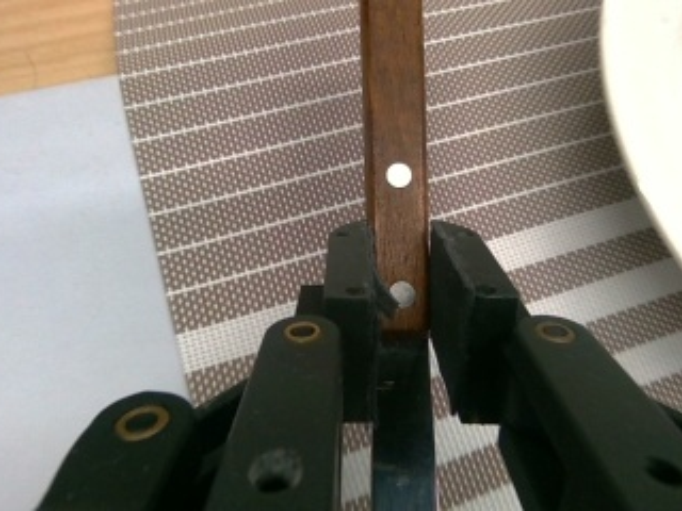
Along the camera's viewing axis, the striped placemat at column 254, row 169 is 6 inches out.
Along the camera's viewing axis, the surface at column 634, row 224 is 6 inches out.
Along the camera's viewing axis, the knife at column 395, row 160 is 4 inches out.
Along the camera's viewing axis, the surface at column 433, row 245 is 4 inches out.
